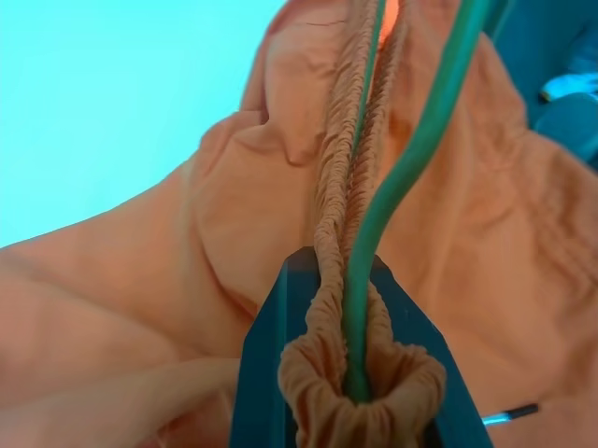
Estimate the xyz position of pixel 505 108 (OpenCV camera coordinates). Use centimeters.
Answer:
(9.7, -5.5, 17.2)

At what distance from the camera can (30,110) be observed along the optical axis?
0.722 feet

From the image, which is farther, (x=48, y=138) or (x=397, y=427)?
(x=48, y=138)

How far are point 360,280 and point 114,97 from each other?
0.715 feet

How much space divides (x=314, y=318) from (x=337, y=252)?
0.016 metres

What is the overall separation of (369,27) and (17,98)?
0.224 m

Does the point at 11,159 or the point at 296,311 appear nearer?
the point at 296,311

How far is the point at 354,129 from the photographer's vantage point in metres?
0.102

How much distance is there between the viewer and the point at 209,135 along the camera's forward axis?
5.65 inches

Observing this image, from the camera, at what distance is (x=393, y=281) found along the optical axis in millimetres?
70

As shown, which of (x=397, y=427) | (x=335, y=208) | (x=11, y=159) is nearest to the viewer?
(x=397, y=427)

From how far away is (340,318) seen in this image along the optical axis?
65 mm

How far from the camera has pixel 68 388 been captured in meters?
0.121

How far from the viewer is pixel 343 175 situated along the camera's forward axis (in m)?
0.093

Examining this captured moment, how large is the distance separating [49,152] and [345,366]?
0.218 metres

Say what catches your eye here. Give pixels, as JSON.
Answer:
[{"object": "olive-green wire hanger", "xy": [410, 160]}]

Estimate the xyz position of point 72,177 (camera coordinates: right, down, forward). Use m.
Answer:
(-0.124, -0.026, 0.197)

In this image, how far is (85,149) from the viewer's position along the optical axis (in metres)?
0.206
